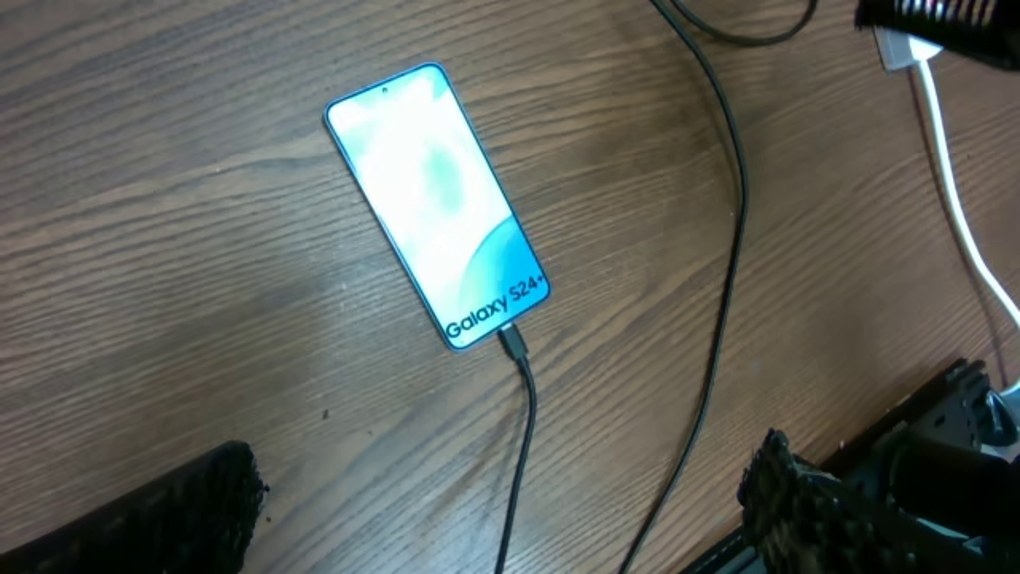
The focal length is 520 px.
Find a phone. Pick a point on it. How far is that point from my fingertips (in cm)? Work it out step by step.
Where the fingertips would meet: at (506, 471), depth ≈ 9.5 cm
Phone: at (399, 125), depth ≈ 29.4 cm
Ahead = object depth - fingertip depth = 29.4 - 9.5 = 19.9 cm
Right of the fingertips ≈ -6.3 cm
Down from the fingertips ≈ -12.6 cm
Distance = sqrt(ahead^2 + right^2 + down^2) = sqrt(19.9^2 + (-6.3)^2 + (-12.6)^2) = 24.4 cm
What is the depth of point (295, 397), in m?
0.282
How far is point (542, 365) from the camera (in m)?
0.336
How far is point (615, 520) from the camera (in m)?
0.359
